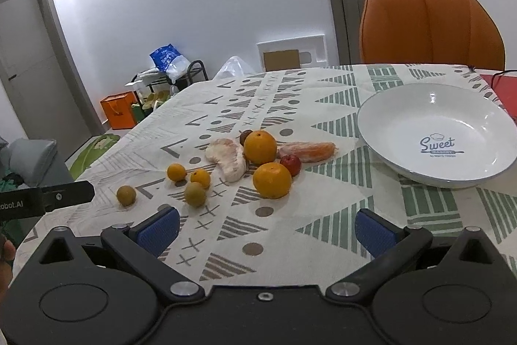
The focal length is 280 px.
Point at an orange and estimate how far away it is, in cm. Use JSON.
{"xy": [271, 179], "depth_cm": 27.4}
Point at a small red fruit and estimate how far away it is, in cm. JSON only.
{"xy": [291, 162], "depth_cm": 30.5}
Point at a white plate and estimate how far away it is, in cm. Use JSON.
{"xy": [440, 135], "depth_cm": 29.6}
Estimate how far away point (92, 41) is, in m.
2.15
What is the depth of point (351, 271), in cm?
19.4
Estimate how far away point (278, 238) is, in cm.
24.1
